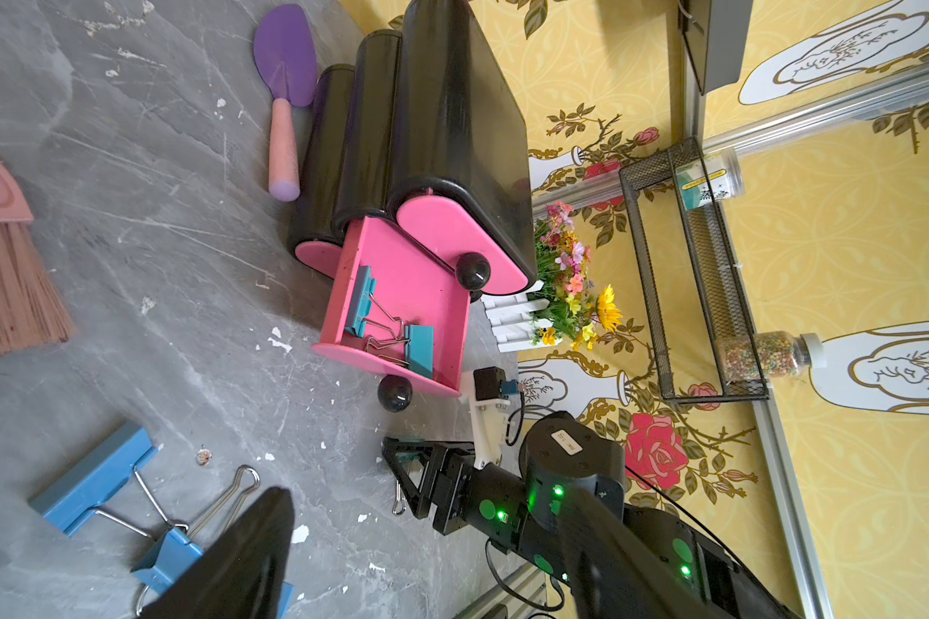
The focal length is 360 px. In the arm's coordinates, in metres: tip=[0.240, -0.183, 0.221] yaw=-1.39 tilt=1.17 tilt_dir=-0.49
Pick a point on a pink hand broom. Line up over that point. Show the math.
Pink hand broom: at (11, 307)
Spot straight below the gripper: (125, 470)
Error right in the image ≈ -0.064 m
Error up in the image ≈ 0.074 m
Image right, in the arm's axes = (cos(yaw), sin(yaw)) = (cos(-1.39), sin(-1.39)) = (0.180, -0.984)
Image up, in the arm's axes = (-sin(yaw), cos(yaw)) = (0.984, 0.180)
Move = error right × image right + error up × image up = -0.064 × (0.180, -0.984) + 0.074 × (0.984, 0.180) = (0.061, 0.076) m
New position = tip + move = (0.240, -0.183) + (0.061, 0.076) = (0.301, -0.107) m
Length of the move = √(0.061² + 0.076²) = 0.097 m
Lined up to begin with (within 0.02 m)? 0.097 ≥ 0.02, so no
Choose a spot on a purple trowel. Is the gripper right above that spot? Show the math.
Purple trowel: at (285, 50)
Spot straight below the gripper: (125, 470)
Error right in the image ≈ 0.050 m
Error up in the image ≈ 0.360 m
Image right, in the arm's axes = (cos(yaw), sin(yaw)) = (cos(-1.39), sin(-1.39)) = (0.180, -0.984)
Image up, in the arm's axes = (-sin(yaw), cos(yaw)) = (0.984, 0.180)
Move = error right × image right + error up × image up = 0.050 × (0.180, -0.984) + 0.360 × (0.984, 0.180) = (0.363, 0.016) m
New position = tip + move = (0.240, -0.183) + (0.363, 0.016) = (0.603, -0.167) m
Length of the move = √(0.363² + 0.016²) = 0.363 m
Lined up (within 0.02 m)? 0.363 ≥ 0.02, so no
